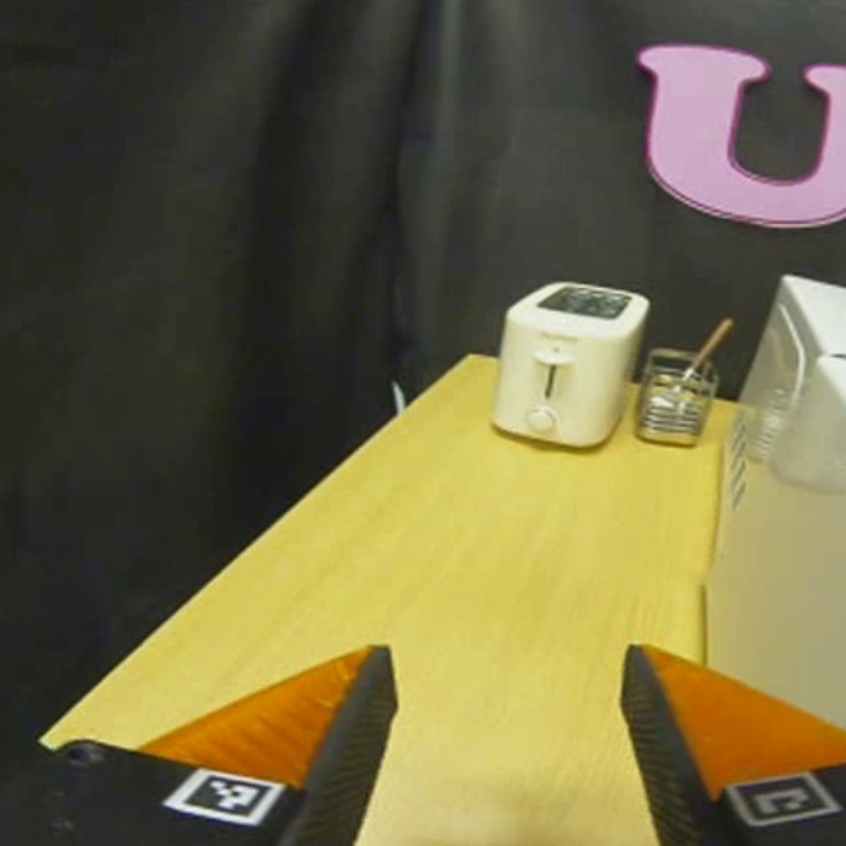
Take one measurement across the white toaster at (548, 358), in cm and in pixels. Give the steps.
Actual size: about 12.8 cm
Edge pixels: (501, 349), (632, 375)
Apparent size = sqrt((632 - 501)^2 + (375 - 349)^2) = 134 px
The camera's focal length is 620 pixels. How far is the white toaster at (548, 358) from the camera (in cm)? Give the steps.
Depth = focal length * actual size / apparent size = 620 * 12.8 / 134 = 59.2 cm
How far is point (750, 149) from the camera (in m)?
0.610
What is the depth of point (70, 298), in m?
0.387
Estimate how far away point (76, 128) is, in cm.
33.2
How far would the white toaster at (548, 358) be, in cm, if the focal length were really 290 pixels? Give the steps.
Depth = focal length * actual size / apparent size = 290 * 12.8 / 134 = 27.7 cm
